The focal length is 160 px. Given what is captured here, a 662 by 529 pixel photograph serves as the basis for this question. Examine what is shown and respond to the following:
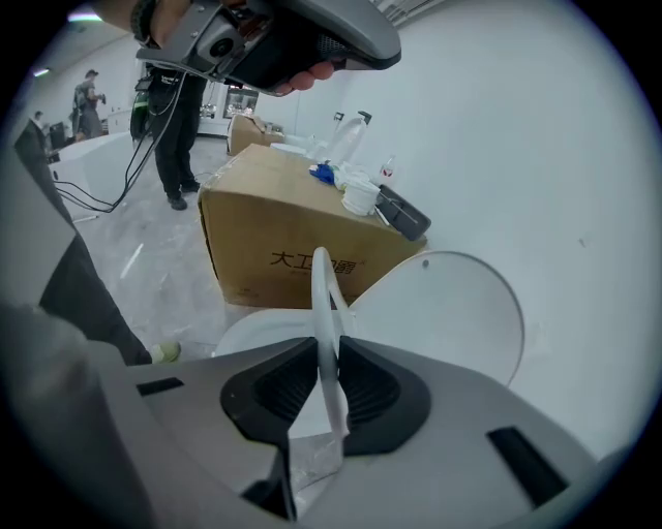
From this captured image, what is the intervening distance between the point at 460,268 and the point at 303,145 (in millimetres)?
3260

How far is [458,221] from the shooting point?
1.607 feet

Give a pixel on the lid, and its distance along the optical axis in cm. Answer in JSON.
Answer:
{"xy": [445, 315], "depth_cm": 25.2}

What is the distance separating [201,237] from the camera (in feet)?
3.108

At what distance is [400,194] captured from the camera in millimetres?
790

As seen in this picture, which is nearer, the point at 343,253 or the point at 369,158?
the point at 343,253

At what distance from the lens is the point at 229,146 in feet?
6.254

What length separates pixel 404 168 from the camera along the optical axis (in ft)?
2.514

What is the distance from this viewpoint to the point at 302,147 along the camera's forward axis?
251.2 centimetres

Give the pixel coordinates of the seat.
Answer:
(323,290)

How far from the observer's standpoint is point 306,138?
98.60 inches

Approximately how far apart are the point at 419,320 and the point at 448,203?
523mm

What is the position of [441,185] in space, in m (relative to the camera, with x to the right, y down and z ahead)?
(0.475, -0.337, 0.561)

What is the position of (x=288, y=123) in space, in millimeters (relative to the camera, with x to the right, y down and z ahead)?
(-901, -2864, 2529)

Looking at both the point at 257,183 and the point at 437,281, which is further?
the point at 257,183

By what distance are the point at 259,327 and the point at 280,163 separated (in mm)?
658

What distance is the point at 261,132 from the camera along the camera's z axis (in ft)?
6.125

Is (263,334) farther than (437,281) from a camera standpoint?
Yes

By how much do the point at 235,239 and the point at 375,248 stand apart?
0.501m
